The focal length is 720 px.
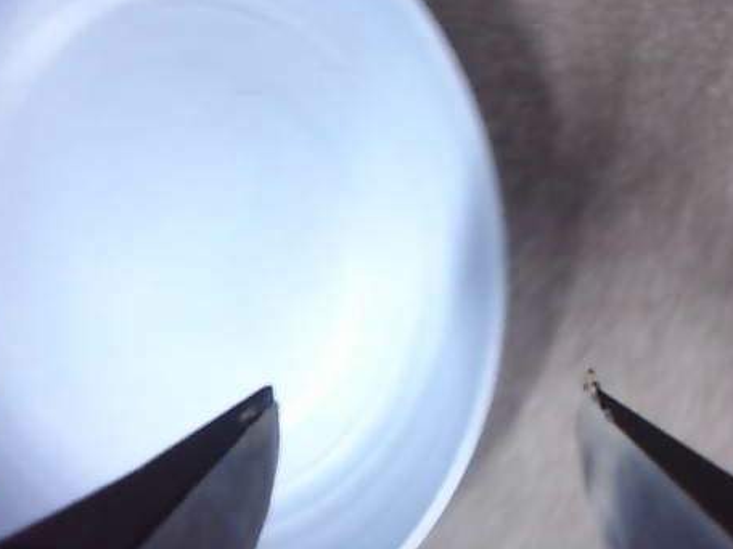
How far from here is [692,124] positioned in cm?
15.7

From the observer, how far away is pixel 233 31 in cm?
19.4

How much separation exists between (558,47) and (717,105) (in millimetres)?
38

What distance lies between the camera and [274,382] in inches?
7.95

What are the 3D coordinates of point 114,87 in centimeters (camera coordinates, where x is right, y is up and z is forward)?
(-7.1, 5.3, 21.2)

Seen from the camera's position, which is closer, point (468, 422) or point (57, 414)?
point (468, 422)

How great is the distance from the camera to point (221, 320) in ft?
0.68

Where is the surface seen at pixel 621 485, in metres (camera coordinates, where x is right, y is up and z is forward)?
(0.038, -0.032, 0.107)

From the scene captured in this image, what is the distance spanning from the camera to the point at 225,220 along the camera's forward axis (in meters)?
0.20

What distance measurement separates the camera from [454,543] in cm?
18.8

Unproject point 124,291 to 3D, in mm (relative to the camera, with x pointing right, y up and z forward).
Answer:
(-70, -5, 218)

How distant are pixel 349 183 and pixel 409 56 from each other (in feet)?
0.12

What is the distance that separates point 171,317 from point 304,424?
0.05m

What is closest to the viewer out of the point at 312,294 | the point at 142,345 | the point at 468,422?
the point at 468,422

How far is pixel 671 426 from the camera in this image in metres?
0.17

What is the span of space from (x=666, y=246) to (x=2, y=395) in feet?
0.65

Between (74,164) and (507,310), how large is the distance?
0.437ft

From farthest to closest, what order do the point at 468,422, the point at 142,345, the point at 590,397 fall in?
1. the point at 142,345
2. the point at 468,422
3. the point at 590,397

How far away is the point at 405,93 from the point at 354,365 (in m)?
0.07

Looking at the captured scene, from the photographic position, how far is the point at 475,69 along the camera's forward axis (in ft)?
0.57

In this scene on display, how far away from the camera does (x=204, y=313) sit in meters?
0.21

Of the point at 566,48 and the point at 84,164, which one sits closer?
the point at 566,48
